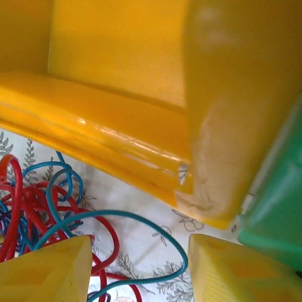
Prompt: What's the distance between the gripper's fingertips and the yellow bin at (123, 94)? Use a full sentence.
Response: The Euclidean distance from the gripper fingertips to the yellow bin at (123, 94) is 2.5 in.

